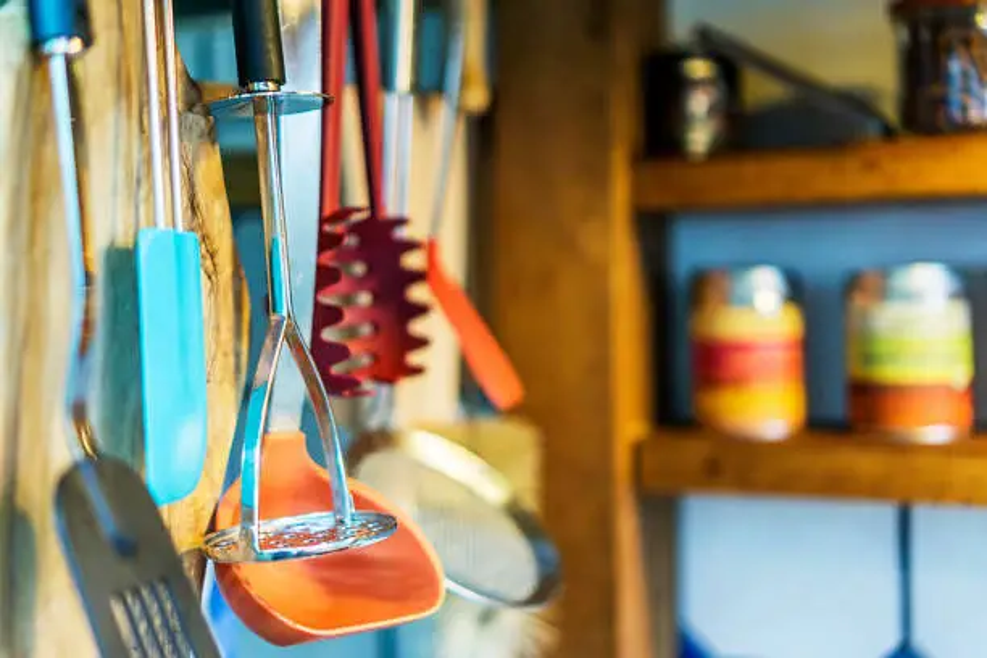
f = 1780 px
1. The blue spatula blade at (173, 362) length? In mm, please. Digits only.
102
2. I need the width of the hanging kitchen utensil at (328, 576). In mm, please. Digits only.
99
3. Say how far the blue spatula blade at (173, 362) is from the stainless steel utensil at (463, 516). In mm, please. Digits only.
266
